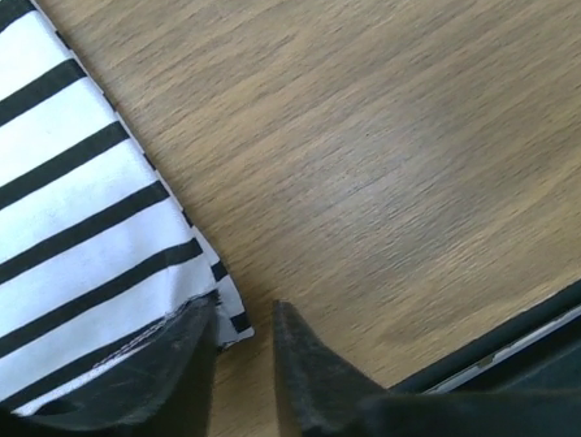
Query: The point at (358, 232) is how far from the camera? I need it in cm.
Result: 15.7 cm
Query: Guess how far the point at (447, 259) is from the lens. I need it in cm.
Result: 16.3 cm
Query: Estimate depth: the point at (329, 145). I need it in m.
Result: 0.151 m
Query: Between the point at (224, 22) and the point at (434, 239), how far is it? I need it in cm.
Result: 8.9 cm
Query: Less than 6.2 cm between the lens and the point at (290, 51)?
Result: no
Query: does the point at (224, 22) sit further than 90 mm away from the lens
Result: yes
